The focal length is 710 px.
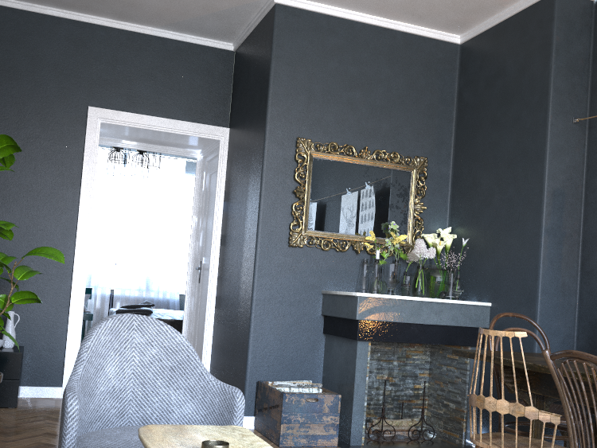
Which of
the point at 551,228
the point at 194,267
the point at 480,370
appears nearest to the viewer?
the point at 551,228

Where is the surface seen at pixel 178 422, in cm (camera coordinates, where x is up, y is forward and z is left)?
(-75, 262, 45)

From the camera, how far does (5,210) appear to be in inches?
212

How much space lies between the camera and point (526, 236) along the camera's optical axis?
4465mm

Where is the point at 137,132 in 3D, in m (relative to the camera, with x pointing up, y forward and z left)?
(0.79, 6.22, 1.40)

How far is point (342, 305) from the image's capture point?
463cm

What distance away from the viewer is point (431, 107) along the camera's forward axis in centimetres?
539

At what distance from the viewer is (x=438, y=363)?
16.6 feet

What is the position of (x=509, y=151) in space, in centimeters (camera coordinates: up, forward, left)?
(49, 475, -141)

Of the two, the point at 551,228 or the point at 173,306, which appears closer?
the point at 551,228

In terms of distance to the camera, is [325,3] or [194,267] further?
[194,267]

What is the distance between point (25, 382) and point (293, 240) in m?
2.35

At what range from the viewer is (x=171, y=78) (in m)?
5.89

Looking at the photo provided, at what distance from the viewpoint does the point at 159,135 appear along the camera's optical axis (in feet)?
20.6

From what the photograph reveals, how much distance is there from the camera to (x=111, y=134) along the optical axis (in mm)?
6405

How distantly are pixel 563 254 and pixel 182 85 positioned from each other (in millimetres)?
3313

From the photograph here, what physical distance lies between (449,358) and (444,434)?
53cm

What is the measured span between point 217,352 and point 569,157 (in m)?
2.98

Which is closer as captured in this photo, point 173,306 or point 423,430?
point 423,430

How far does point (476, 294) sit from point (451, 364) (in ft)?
1.71

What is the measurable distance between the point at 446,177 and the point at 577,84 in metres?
1.23

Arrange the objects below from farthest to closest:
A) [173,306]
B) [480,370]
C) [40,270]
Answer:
[173,306], [40,270], [480,370]

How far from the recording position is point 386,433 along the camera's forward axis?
15.4 ft
